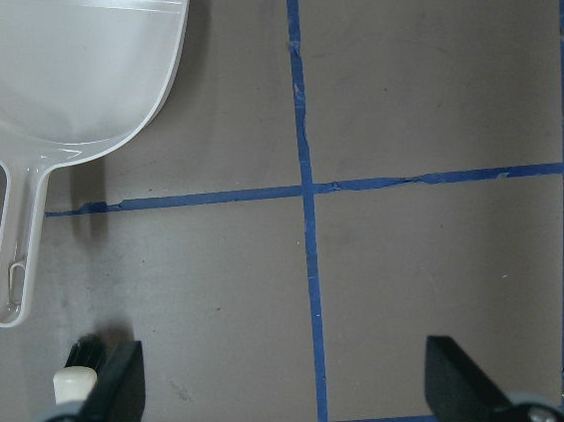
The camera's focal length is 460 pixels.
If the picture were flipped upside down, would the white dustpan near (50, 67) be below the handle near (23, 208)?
yes
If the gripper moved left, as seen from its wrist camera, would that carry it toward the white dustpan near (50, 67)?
yes
